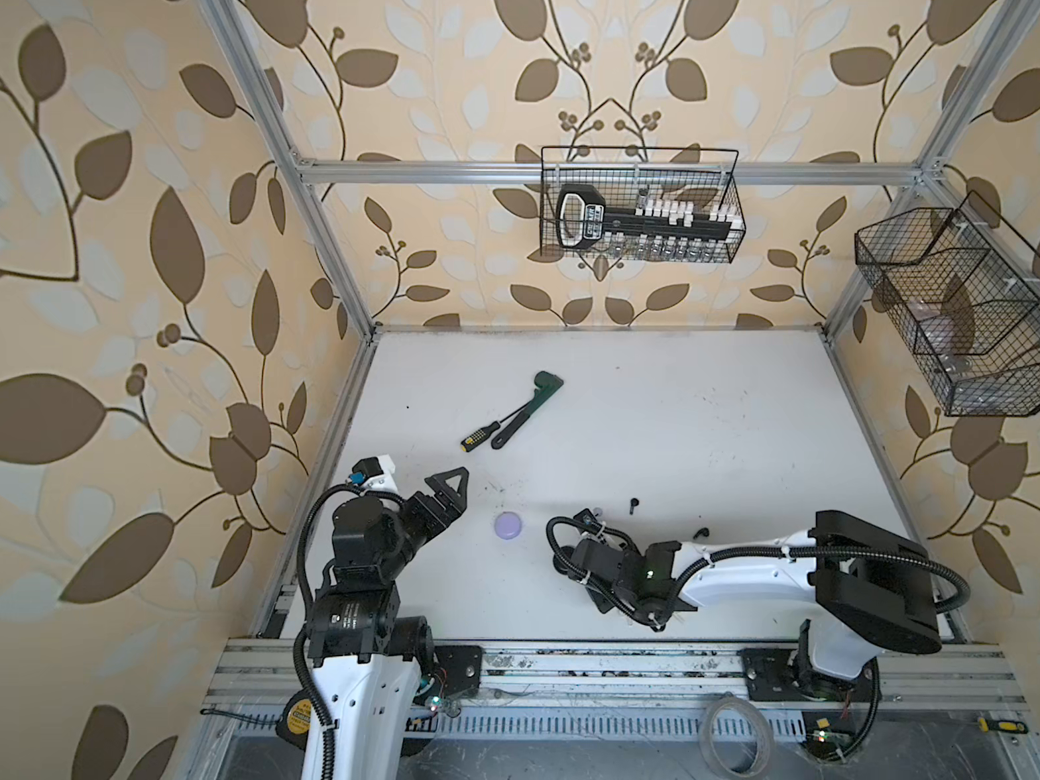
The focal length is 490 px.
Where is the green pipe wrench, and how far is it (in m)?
(548, 384), 1.097 m
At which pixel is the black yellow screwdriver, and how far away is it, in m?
(480, 435), 1.008 m
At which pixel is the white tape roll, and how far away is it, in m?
(706, 720), 0.678 m
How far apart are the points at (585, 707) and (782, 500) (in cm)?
51.2
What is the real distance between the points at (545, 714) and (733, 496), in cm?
49.7
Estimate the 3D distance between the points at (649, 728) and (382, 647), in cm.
42.8
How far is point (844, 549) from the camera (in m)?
0.506
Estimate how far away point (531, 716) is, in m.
0.720
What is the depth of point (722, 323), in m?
1.244
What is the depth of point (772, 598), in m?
0.507
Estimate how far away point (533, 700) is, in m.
0.734
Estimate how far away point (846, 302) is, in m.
1.166
